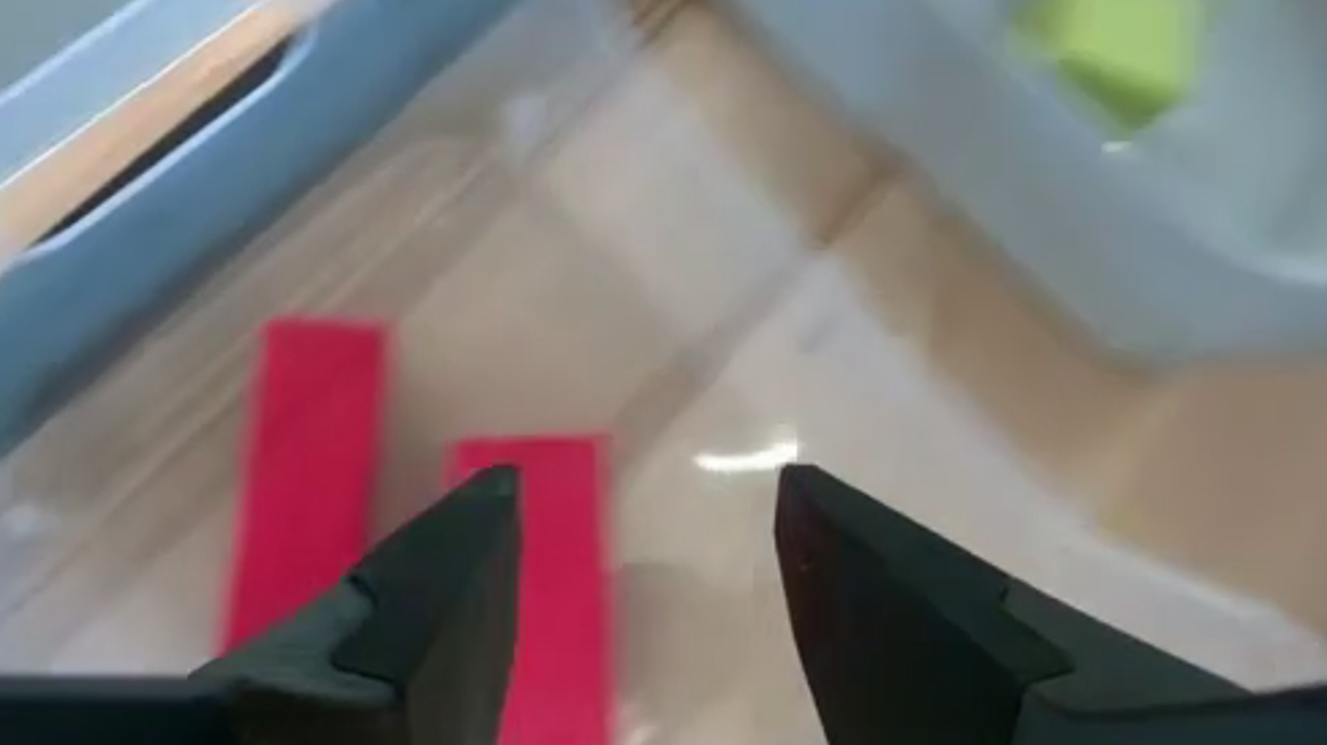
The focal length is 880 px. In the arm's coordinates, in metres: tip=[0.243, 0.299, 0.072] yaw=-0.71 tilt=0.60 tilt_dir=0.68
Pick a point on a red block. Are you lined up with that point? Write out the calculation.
Red block: at (564, 678)
Where the gripper would land if lowered vertically: (598, 532)
Error right in the picture ≈ -0.006 m
Error up in the picture ≈ -0.026 m
Picture right, in the arm's axes = (cos(yaw), sin(yaw)) = (cos(-0.71), sin(-0.71)) = (0.758, -0.652)
Picture up, in the arm's axes = (-sin(yaw), cos(yaw)) = (0.652, 0.758)
Move = error right * picture right + error up * picture up = -0.006 * (0.758, -0.652) + (-0.026) * (0.652, 0.758) = (-0.021, -0.016) m
Target = tip + move = (0.243, 0.299) + (-0.021, -0.016) = (0.222, 0.283) m
Length of the move = sqrt((-0.021)^2 + (-0.016)^2) = 0.026 m
Lined up (within 0.02 m)? 0.026 >= 0.02, so no
